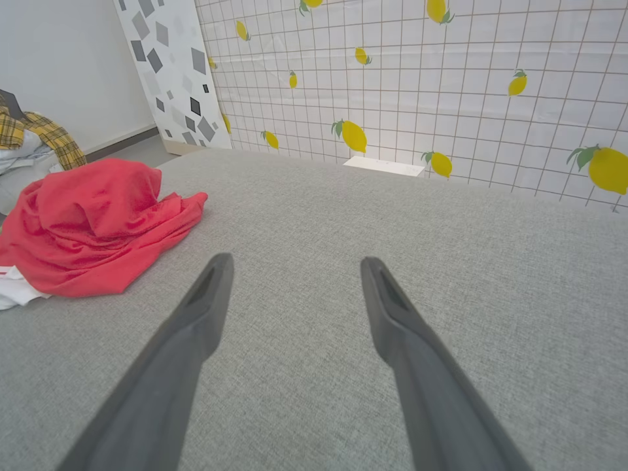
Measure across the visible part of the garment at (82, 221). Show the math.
True size ≈ 11.8 cm
Edges: (74, 168), (94, 295)
Apparent size = √((94 − 74)² + (295 − 168)²) = 129 px
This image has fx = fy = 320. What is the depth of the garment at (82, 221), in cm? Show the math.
Depth = focal length × true size / apparent size = 320 × 11.8 / 129 = 29.3 cm
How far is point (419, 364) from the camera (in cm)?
7.2
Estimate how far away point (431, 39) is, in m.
0.711
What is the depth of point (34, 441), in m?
0.191
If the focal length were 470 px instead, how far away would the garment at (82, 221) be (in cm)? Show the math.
Depth = focal length × true size / apparent size = 470 × 11.8 / 129 = 43.0 cm
